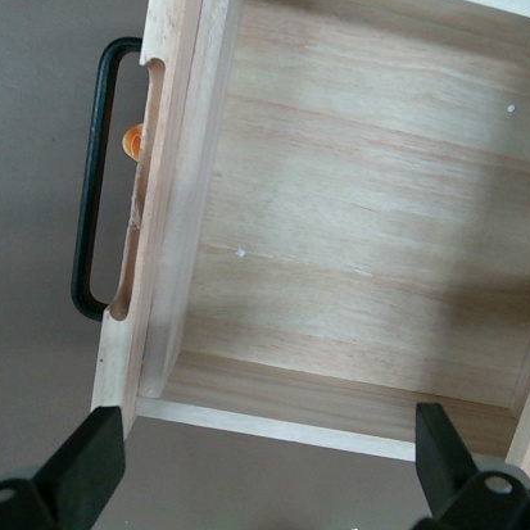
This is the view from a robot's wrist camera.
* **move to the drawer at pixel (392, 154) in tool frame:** right by 0.075 m; up by 0.073 m; forward by 0.194 m
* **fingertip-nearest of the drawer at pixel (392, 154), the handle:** handle
